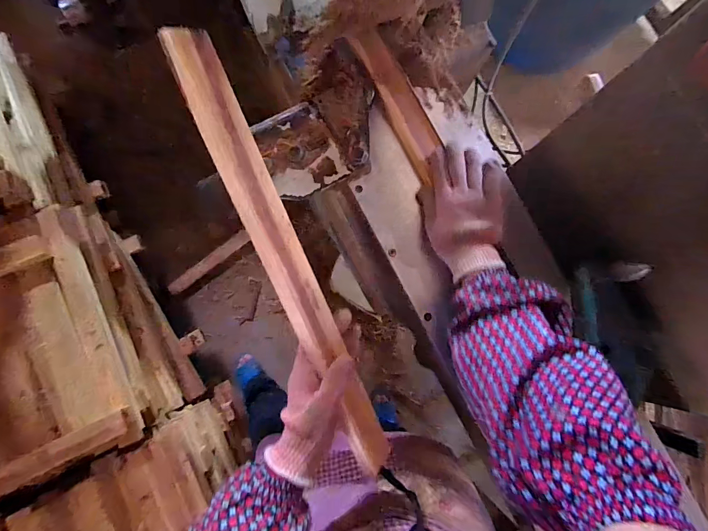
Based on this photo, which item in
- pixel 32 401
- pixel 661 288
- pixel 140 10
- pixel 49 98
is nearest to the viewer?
pixel 661 288

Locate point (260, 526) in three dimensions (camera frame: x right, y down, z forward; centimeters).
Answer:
(-8.7, 24.1, 34.5)

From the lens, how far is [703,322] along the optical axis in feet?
1.51

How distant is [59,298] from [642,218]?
1.01 meters

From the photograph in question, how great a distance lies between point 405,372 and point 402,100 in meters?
1.04

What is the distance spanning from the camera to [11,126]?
869 mm

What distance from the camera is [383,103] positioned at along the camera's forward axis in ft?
1.75

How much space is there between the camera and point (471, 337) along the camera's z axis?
427 millimetres

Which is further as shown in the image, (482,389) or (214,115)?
(482,389)

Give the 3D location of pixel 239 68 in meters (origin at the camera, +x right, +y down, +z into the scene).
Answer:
(-0.279, -0.479, 0.906)

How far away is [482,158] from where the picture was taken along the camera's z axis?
1.668 ft

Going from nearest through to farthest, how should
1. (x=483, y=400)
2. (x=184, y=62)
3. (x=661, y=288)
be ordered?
(x=184, y=62)
(x=483, y=400)
(x=661, y=288)

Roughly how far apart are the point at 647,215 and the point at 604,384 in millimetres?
256

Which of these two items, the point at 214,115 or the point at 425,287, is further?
the point at 425,287

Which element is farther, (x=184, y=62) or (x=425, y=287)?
(x=425, y=287)

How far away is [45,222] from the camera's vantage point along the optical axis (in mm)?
777

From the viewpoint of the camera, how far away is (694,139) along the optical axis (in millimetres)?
373

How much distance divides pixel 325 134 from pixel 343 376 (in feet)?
1.04

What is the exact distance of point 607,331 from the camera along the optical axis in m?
0.52

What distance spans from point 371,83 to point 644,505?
0.53m

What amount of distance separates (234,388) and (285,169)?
0.87 m

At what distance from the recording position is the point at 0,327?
30.16 inches

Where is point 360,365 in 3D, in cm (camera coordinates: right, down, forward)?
(2.1, 34.5, 128.7)
